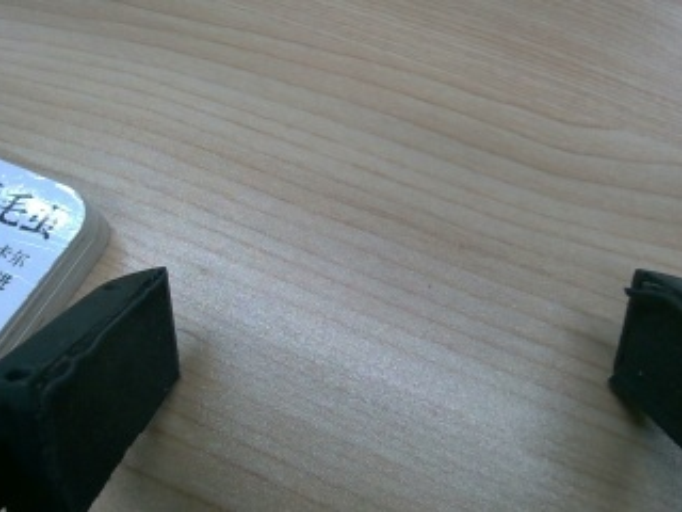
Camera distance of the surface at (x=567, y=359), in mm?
~98 millimetres.
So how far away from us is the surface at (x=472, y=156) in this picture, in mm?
~122 millimetres.
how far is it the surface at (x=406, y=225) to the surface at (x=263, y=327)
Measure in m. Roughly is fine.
~0.04 metres.
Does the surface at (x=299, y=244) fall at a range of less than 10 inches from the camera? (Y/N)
Y.
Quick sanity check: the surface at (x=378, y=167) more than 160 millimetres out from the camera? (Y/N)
N.
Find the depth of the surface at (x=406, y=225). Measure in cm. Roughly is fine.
~11 centimetres.
